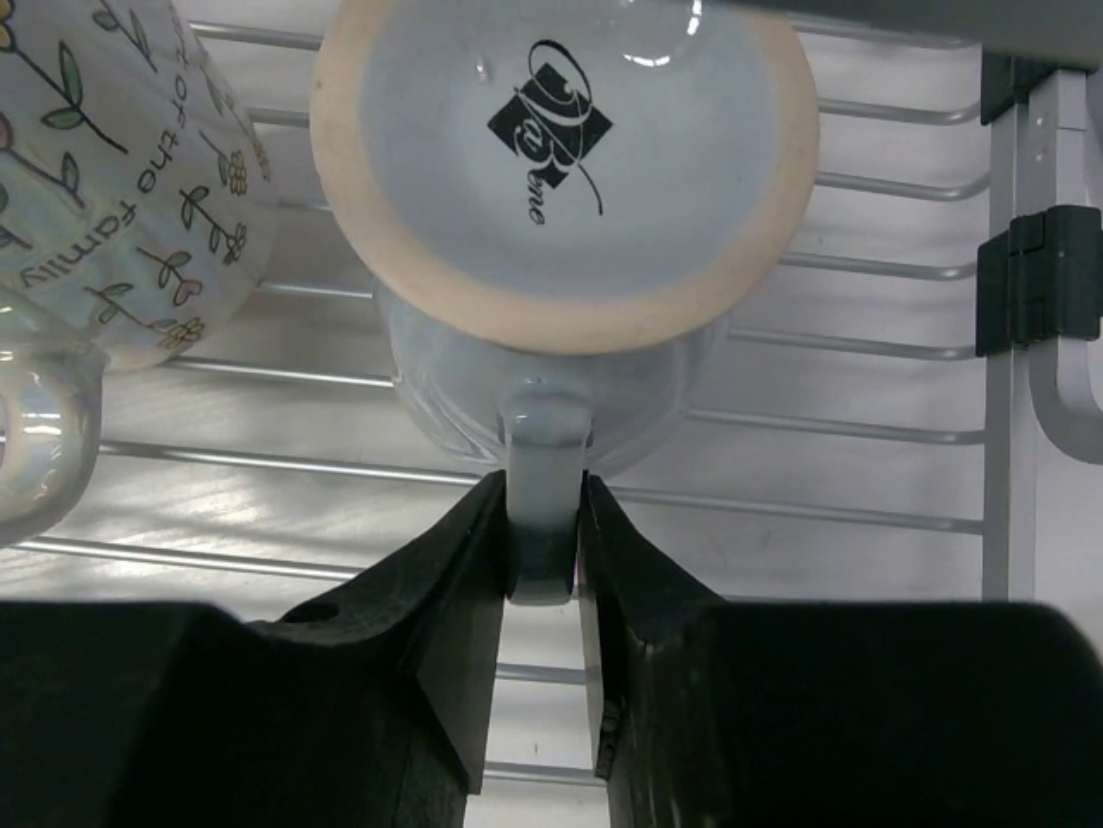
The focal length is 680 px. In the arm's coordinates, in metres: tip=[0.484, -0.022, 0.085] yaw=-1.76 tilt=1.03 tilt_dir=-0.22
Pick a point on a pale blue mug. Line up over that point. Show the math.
Pale blue mug: at (560, 156)
Where the gripper would land: (541, 494)
Gap right in the picture ≈ 0.002 m
Gap up in the picture ≈ 0.043 m
Picture right, in the arm's axes = (cos(yaw), sin(yaw)) = (cos(-1.76), sin(-1.76)) = (-0.188, -0.982)
Picture up, in the arm's axes = (-sin(yaw), cos(yaw)) = (0.982, -0.188)
Move = gap right × picture right + gap up × picture up = 0.002 × (-0.188, -0.982) + 0.043 × (0.982, -0.188) = (0.042, -0.010) m
Target = tip + move = (0.484, -0.022) + (0.042, -0.010) = (0.526, -0.032) m
Distance to move = √(0.042² + (-0.010)²) = 0.043 m
Already lined up (within 0.02 m)? 0.043 ≥ 0.02, so no
